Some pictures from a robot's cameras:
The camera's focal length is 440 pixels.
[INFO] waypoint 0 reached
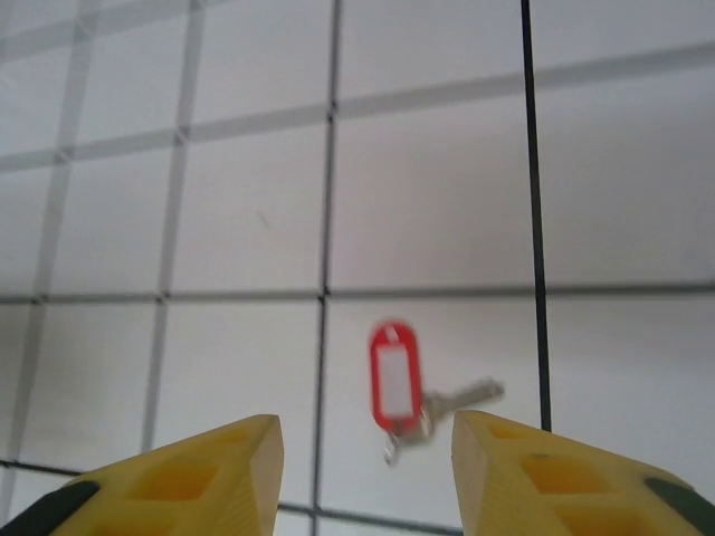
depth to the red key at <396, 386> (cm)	20
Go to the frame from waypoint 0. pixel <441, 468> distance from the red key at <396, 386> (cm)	4
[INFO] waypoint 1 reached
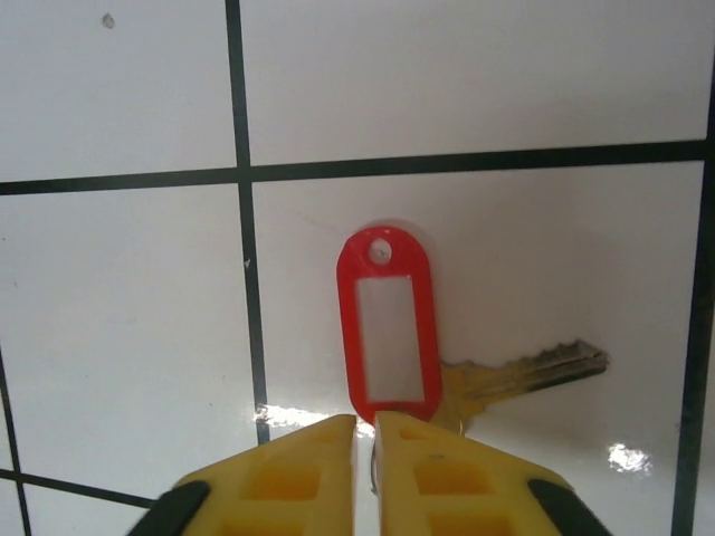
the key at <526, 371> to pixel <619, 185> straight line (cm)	4
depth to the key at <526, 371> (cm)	10
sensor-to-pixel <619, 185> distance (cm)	9
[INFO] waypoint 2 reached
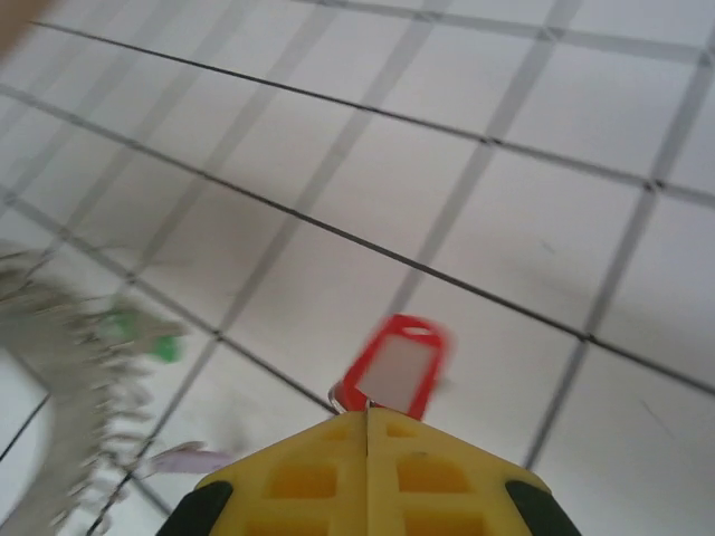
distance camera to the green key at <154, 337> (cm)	31
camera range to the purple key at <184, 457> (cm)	27
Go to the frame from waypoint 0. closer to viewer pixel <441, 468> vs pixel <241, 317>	pixel <441, 468>
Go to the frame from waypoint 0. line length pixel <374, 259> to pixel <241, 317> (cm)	8
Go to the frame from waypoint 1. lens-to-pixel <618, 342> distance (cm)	9
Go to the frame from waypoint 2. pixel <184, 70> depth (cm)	42
